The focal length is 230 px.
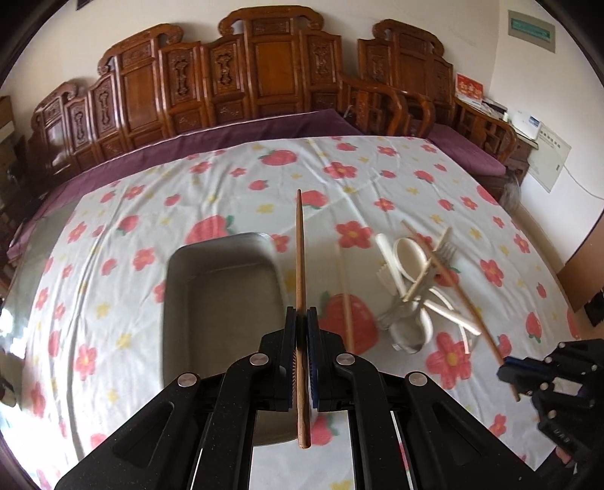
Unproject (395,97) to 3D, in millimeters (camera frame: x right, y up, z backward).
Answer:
(304, 521, -580)

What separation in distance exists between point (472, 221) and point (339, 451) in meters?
0.439

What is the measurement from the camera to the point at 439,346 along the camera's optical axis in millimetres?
219

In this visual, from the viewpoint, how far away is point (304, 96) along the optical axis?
0.973 meters

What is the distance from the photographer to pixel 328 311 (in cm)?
25.4

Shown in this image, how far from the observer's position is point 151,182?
437mm

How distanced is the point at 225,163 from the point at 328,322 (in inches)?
15.89

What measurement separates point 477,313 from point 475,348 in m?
0.053

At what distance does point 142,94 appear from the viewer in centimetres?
75.2

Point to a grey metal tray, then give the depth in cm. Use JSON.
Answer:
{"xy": [222, 294], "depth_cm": 26.4}

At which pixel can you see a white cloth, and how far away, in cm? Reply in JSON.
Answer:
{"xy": [211, 195], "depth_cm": 39.0}

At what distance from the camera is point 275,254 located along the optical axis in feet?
0.816

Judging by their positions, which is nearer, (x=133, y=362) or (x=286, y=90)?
(x=133, y=362)

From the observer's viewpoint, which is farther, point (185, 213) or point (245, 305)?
point (185, 213)

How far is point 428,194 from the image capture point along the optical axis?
40.2 cm

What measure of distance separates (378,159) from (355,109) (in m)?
0.599

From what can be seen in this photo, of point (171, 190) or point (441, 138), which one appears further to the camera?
point (441, 138)

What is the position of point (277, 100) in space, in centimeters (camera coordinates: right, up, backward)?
(-12.0, 77.6, -96.4)

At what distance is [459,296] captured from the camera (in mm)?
259

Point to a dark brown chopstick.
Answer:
(299, 264)
